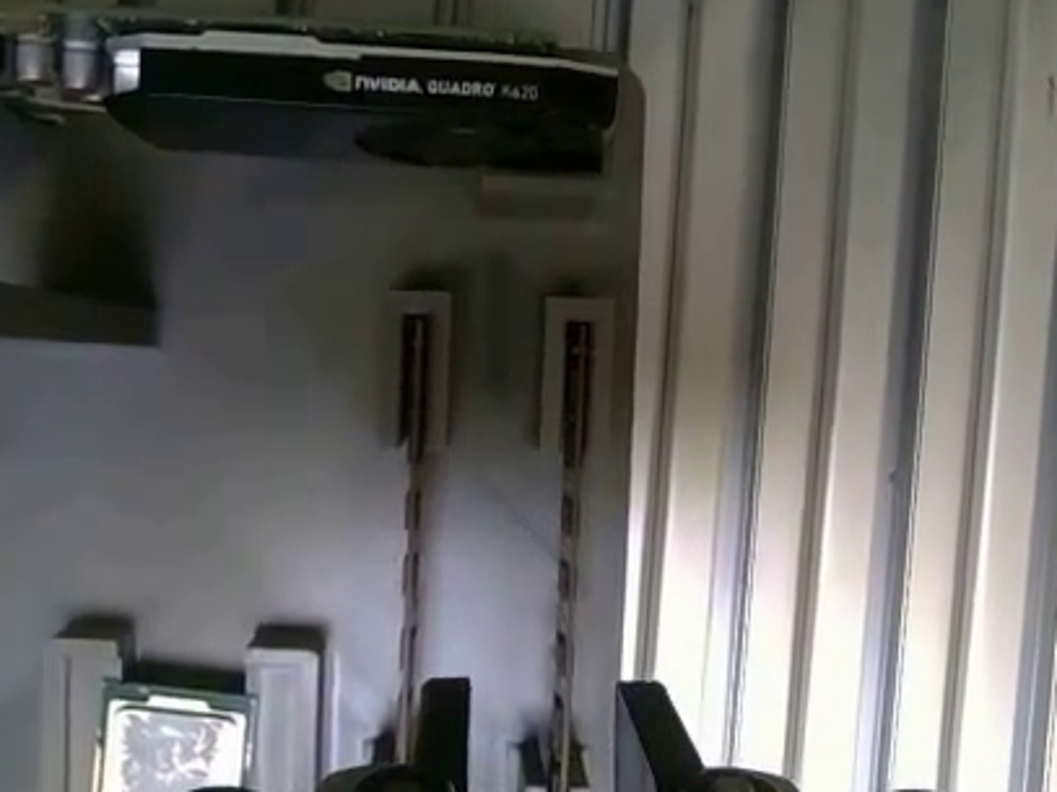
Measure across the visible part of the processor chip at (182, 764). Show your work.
Real size ≈ 3.4 cm
Opposite edges: (100, 756), (245, 771)
Size in the image = √((245 - 100)² + (771 - 756)²) = 146 px
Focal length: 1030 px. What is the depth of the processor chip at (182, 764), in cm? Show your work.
Depth = focal length · real size / size in the image = 1030 · 3.4 / 146 = 24.0 cm
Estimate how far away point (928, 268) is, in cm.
25.5
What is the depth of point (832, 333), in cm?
25.5
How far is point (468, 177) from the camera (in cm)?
24.6
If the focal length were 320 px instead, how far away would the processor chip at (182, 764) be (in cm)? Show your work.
Depth = focal length · real size / size in the image = 320 · 3.4 / 146 = 7.5 cm
